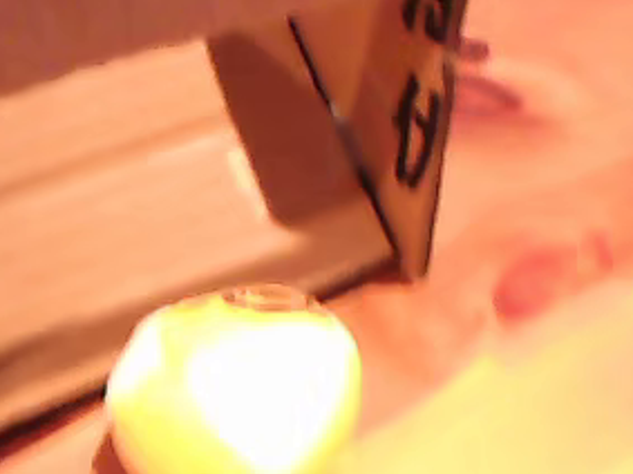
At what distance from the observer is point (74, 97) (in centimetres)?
26.8

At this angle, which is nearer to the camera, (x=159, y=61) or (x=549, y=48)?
(x=159, y=61)

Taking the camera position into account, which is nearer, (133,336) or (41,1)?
(41,1)

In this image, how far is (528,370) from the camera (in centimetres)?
26.8

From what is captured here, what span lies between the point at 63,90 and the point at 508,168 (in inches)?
5.29

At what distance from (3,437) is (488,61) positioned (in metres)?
0.202

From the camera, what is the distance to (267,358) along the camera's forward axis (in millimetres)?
220

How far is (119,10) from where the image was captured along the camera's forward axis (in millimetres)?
185

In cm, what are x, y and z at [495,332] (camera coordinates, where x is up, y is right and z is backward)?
(-2.6, 5.0, -27.7)

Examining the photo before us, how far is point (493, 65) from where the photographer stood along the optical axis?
35.3cm

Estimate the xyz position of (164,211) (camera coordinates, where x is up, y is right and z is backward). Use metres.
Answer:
(0.006, -0.038, -0.266)

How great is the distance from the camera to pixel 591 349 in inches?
10.76

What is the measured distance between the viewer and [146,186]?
0.875 feet

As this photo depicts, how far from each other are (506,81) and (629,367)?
0.120 metres

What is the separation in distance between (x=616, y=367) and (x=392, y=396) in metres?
0.063

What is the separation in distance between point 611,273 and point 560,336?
0.030 meters

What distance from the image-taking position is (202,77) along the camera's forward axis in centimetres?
27.9

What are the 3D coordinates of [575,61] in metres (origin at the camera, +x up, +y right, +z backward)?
(0.062, 0.092, -0.356)

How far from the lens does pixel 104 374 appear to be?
0.253 metres

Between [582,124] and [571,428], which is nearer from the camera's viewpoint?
[571,428]

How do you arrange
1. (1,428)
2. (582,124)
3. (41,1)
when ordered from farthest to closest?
(582,124) → (1,428) → (41,1)

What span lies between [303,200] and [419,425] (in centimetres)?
6.9

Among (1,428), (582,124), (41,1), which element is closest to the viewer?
(41,1)
